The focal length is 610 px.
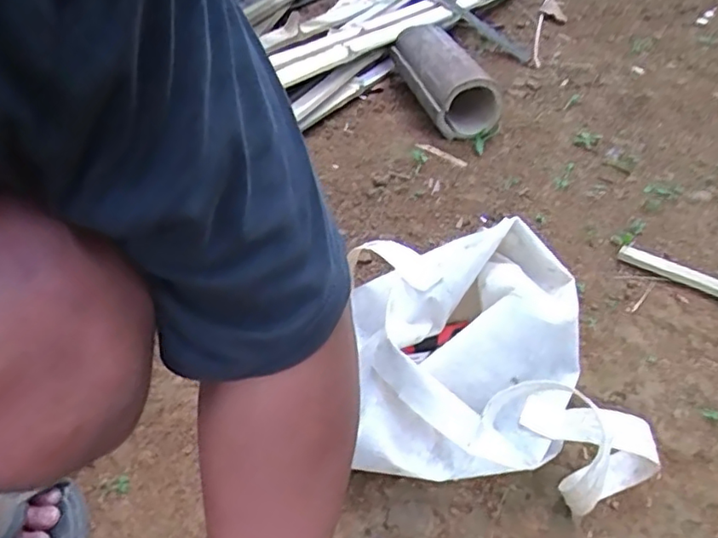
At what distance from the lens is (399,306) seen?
1.753 ft

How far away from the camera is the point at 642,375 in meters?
0.59

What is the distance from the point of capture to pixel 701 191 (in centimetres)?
86.4

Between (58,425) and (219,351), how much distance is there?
65 mm

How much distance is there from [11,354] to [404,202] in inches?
26.09

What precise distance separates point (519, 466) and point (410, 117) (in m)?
0.69

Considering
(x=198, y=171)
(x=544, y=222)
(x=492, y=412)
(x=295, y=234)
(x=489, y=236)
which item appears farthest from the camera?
(x=544, y=222)

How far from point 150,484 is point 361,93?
0.75m

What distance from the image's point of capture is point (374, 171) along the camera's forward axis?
2.929 ft

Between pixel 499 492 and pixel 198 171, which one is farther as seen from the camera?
pixel 499 492

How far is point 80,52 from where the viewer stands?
157 mm

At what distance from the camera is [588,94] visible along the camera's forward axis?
3.796 ft

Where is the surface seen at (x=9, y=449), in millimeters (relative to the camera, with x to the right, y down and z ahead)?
(-116, 60, 202)

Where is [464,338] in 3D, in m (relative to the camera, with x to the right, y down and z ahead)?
(0.089, 0.058, 0.513)

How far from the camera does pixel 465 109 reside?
96.7 cm

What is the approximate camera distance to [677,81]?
1.20 meters

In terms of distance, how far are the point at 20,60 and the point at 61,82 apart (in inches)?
0.42

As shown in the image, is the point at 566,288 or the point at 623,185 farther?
the point at 623,185

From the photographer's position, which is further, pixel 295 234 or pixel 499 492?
pixel 499 492

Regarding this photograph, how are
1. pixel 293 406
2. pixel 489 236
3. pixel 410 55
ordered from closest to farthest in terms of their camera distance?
pixel 293 406, pixel 489 236, pixel 410 55

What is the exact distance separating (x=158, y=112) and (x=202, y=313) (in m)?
0.09

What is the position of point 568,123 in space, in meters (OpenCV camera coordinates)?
(0.349, -0.244, 1.015)

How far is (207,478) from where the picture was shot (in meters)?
0.32
